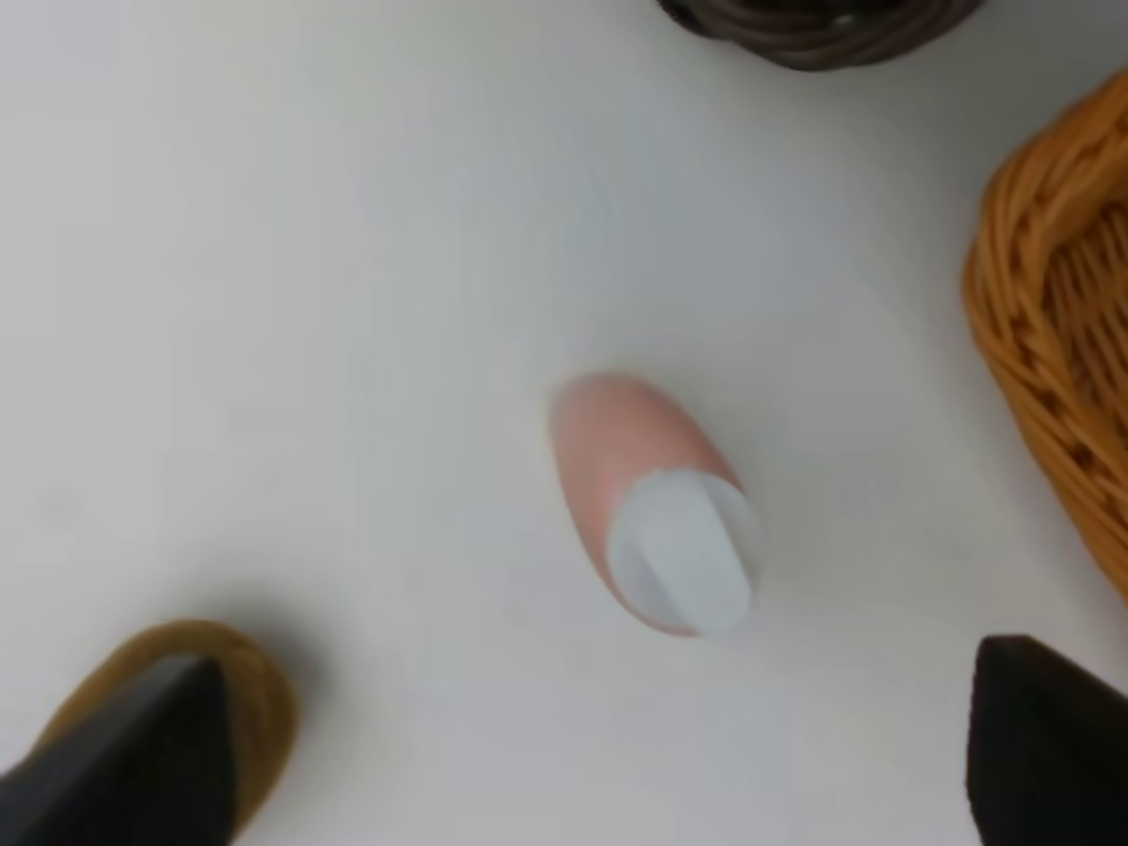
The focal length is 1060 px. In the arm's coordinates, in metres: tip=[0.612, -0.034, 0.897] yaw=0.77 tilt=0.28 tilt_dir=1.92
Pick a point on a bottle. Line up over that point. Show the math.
Bottle: pixel (656, 512)
Going straight down, the gripper lands at: (500, 450)
Error right in the image ≈ 0.023 m
Error up in the image ≈ 0.003 m
Image right, in the arm's axes = (cos(yaw), sin(yaw)) = (cos(0.77), sin(0.77)) = (0.718, 0.696)
Image up, in the arm's axes = (-sin(yaw), cos(yaw)) = (-0.696, 0.718)
Move = error right × image right + error up × image up = 0.023 × (0.718, 0.696) + 0.003 × (-0.696, 0.718) = (0.014, 0.018) m
Target = tip + move = (0.612, -0.034) + (0.014, 0.018) = (0.626, -0.016) m
Distance to move = √(0.014² + 0.018²) = 0.023 m
Lined up before the move (within 0.02 m)? 0.023 ≥ 0.02, so no
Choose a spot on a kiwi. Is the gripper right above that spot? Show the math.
Kiwi: pixel (267, 709)
Going straight down, the gripper lands at: (500, 450)
Error right in the image ≈ -0.061 m
Error up in the image ≈ -0.057 m
Image right, in the arm's axes = (cos(yaw), sin(yaw)) = (cos(0.77), sin(0.77)) = (0.718, 0.696)
Image up, in the arm's axes = (-sin(yaw), cos(yaw)) = (-0.696, 0.718)
Move = error right × image right + error up × image up = -0.061 × (0.718, 0.696) + (-0.057) × (-0.696, 0.718) = (-0.004, -0.083) m
Target = tip + move = (0.612, -0.034) + (-0.004, -0.083) = (0.608, -0.117) m
Distance to move = √((-0.004)² + (-0.083)²) = 0.083 m
Lined up (within 0.02 m)? 0.083 ≥ 0.02, so no
